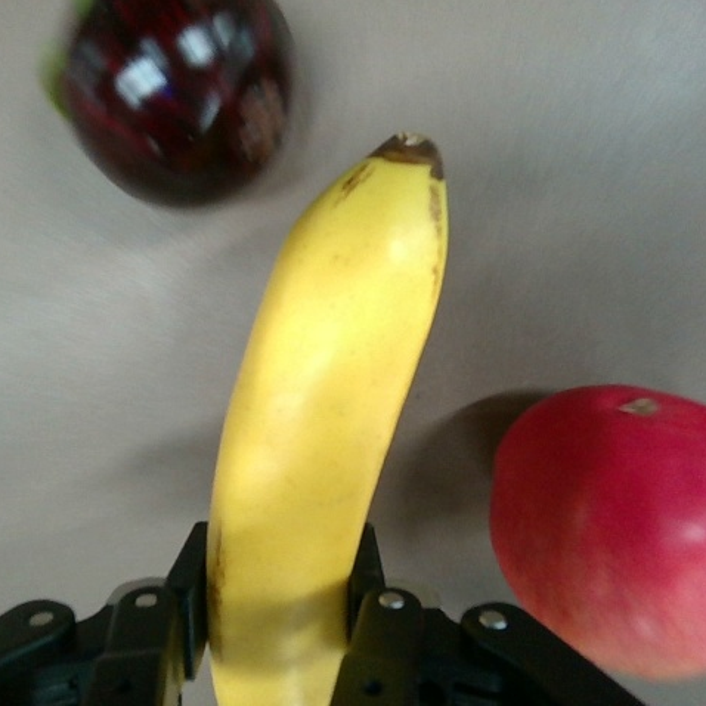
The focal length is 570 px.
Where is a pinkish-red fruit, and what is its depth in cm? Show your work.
Location: (640, 502)
Opposite edges: (638, 389), (638, 675)
Span in the image = 675 - 389 = 286 px
Actual span ≈ 7.0 cm
Depth = focal length × actual span / span in the image = 570 × 7.0 / 286 = 14.0 cm
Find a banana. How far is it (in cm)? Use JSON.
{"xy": [353, 285], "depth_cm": 10.8}
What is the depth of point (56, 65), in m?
0.123
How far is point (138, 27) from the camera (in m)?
0.118
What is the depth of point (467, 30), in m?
0.166
